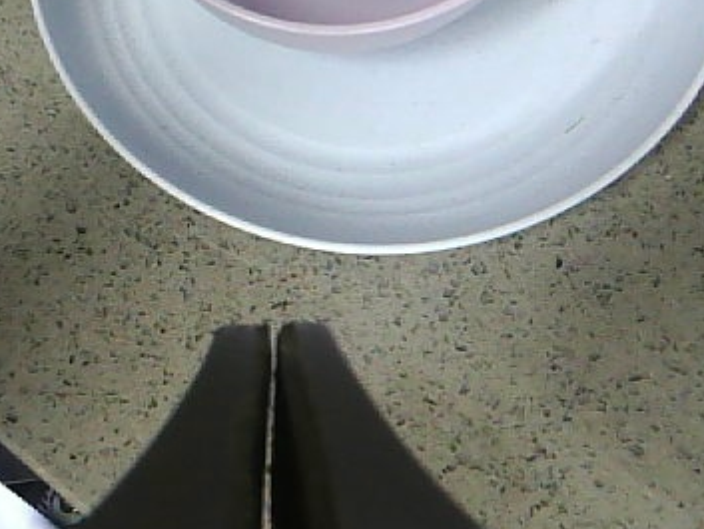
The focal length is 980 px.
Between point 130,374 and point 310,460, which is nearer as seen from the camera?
point 310,460

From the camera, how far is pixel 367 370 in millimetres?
305

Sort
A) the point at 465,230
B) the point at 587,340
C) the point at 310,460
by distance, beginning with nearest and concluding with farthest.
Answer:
the point at 310,460 → the point at 465,230 → the point at 587,340

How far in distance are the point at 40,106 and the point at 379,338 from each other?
13.6 centimetres

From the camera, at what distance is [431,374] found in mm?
305

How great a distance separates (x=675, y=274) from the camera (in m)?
0.31

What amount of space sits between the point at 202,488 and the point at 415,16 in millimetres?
200

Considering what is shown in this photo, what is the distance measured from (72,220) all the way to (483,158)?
0.434 ft

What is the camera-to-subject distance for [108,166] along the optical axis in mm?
317

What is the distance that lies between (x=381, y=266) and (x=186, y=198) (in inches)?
2.66

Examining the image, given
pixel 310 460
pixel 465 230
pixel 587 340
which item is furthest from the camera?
pixel 587 340

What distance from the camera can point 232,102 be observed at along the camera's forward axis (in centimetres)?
31.1

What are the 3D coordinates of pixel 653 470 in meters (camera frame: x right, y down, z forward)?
(0.086, 0.058, 0.301)

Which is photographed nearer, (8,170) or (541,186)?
(541,186)

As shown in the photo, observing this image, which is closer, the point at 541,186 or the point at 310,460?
the point at 310,460

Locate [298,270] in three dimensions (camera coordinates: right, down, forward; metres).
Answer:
(-0.017, 0.002, 0.311)

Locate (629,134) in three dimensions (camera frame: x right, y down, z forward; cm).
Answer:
(8.2, -3.9, 29.7)

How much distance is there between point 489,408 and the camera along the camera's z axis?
304 millimetres

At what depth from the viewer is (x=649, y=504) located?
0.30 metres

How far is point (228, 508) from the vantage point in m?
0.08

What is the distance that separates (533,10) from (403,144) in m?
0.06

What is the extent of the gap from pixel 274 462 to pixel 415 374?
0.20 m

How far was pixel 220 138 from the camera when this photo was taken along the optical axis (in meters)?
0.31
